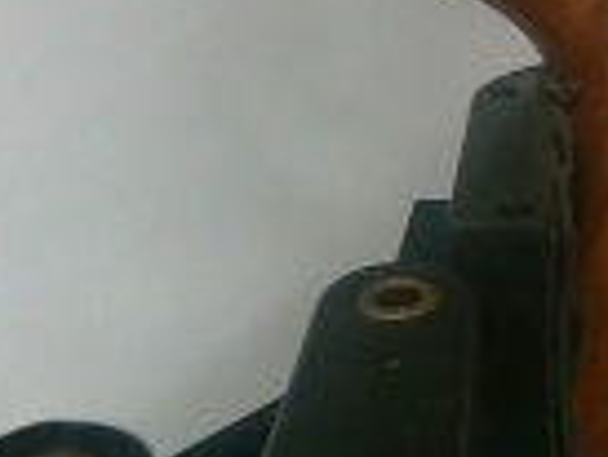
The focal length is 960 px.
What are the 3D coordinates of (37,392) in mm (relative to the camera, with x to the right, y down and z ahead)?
(-51, 32, 219)

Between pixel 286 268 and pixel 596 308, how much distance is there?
0.132 metres

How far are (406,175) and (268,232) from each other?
3.2 centimetres

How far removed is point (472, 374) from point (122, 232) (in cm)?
17.1

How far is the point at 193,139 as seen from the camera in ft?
0.762

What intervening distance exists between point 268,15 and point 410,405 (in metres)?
0.190

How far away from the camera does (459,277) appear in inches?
2.88

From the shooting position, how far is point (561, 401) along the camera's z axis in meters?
0.076

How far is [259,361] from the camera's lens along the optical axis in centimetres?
20.9

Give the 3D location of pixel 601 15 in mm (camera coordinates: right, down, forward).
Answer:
(27, -20, 85)

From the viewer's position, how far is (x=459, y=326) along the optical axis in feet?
0.225

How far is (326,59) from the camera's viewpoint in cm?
23.2

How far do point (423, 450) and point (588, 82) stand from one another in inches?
1.70

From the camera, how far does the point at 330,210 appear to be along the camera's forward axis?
21.8 centimetres

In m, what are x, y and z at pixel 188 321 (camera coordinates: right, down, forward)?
(-0.022, 0.019, 0.216)

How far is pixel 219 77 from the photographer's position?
0.237m

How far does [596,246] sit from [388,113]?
14.0cm

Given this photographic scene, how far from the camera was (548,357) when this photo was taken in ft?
0.245
